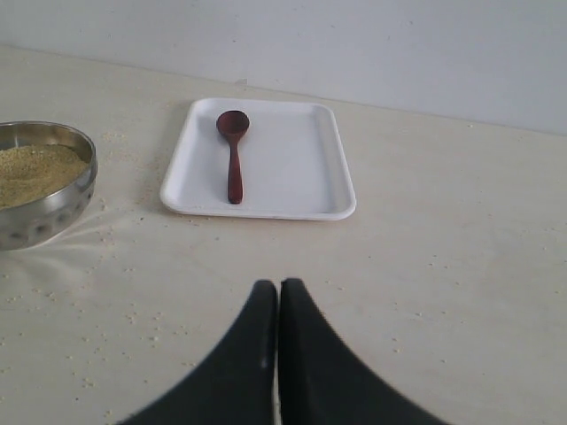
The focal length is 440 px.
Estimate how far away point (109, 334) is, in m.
0.310
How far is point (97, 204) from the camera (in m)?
0.424
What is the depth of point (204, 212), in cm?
41.4
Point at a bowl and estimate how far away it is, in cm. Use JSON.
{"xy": [44, 216], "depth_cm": 32.7}
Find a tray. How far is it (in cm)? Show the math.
Position in the image: (301, 169)
Opposite edges: (173, 154), (346, 163)
Size in the image = sqrt((346 - 173)^2 + (163 - 154)^2) = 173 px
Real size ≈ 19.4 cm
Depth = focal length * real size / size in the image = 440 * 19.4 / 173 = 49.3 cm
